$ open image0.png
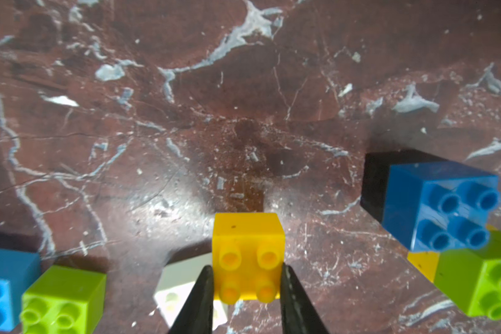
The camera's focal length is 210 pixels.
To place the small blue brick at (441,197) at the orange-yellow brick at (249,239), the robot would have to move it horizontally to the left in the image.
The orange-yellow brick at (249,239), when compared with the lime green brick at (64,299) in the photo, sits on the right.
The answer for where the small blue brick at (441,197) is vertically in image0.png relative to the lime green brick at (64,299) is up.
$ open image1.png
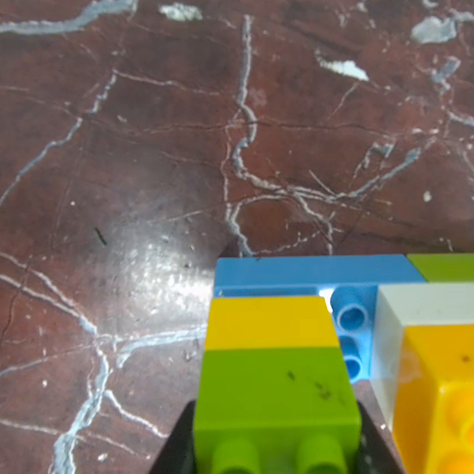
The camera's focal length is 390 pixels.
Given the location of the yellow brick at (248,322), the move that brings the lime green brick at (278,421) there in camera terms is 7 mm left, 10 mm up and 25 mm forward.
